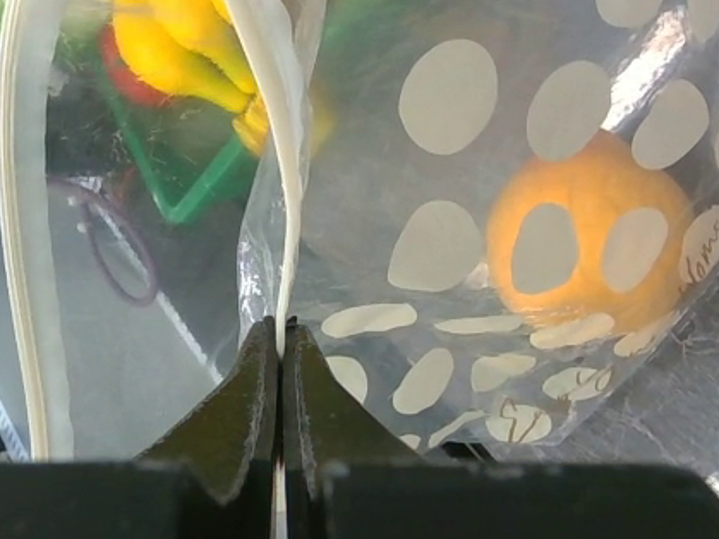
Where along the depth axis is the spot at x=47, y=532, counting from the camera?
31 mm

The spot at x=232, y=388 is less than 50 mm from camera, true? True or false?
false

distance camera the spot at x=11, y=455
765 mm

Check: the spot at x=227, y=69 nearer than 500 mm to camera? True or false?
true

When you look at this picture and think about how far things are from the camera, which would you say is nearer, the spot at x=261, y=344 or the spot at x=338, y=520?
the spot at x=338, y=520

